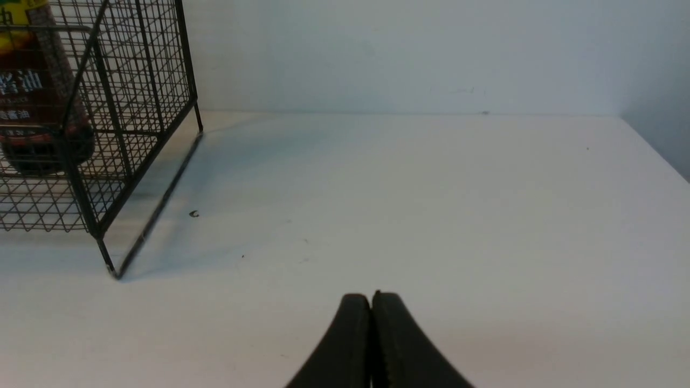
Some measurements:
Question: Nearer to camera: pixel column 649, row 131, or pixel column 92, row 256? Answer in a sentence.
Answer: Depth-wise, of pixel column 649, row 131 and pixel column 92, row 256, the nearer is pixel column 92, row 256.

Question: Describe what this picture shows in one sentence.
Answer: A mostly empty white surface with a black wire mesh rack at the left holding a dark bottle or jar with a yellow top, and the dark tips of a gripper at the bottom edge.

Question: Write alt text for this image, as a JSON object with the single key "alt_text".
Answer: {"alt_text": "A black wire rack holding a dark container with a yellow top, on an otherwise nearly empty white surface, with a dark gripper at the bottom of the view."}

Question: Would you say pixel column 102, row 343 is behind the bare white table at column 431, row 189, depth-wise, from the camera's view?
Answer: no

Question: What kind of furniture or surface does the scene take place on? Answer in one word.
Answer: Table

